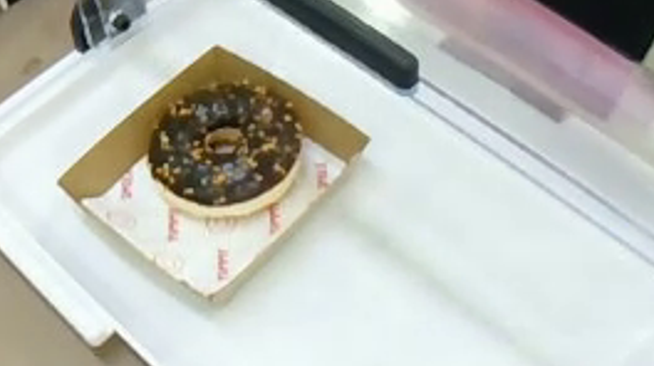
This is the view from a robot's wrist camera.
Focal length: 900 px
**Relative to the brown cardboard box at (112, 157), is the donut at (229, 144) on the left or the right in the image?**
right

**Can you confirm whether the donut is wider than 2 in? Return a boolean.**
true

